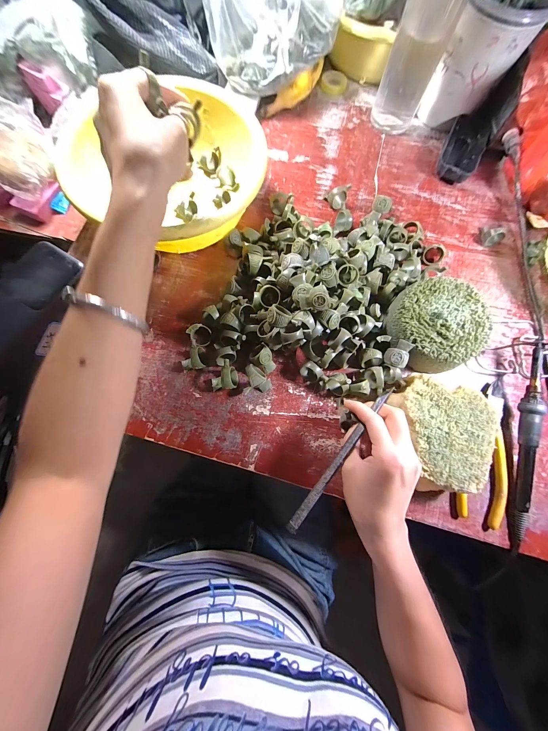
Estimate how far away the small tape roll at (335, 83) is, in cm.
43.0
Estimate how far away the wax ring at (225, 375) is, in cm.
29.5
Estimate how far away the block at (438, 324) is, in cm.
30.8
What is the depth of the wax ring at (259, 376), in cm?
29.4
